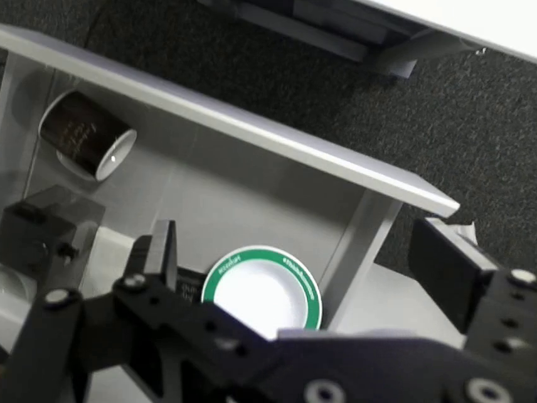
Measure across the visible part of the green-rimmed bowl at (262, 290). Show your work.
Real span ≈ 15.9 cm
Edge pixels: (218, 261), (320, 321)
Span in the image = √((320 - 218)² + (321 - 261)²) = 118 px
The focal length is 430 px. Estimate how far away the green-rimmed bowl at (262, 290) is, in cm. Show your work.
Distance = focal length × real span / span in the image = 430 × 15.9 / 118 = 57.9 cm
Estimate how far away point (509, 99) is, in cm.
117.0
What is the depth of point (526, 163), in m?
1.197
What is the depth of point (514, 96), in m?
1.167
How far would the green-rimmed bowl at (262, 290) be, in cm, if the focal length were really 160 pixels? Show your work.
Distance = focal length × real span / span in the image = 160 × 15.9 / 118 = 21.6 cm
